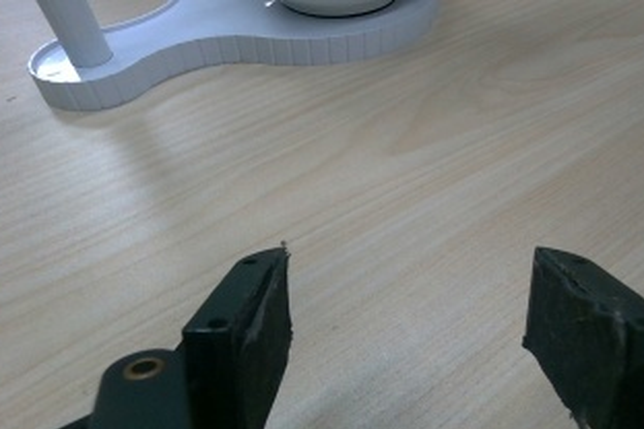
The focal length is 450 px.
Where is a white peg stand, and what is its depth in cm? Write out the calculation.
Position in the image: (199, 34)
Opposite edges: (34, 55), (380, 55)
Size in the image = 380 - 34 = 346 px
Physical size ≈ 18.1 cm
Depth = focal length × physical size / size in the image = 450 × 18.1 / 346 = 23.5 cm
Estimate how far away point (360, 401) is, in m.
0.129
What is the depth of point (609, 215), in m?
0.177
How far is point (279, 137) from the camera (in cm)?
20.8
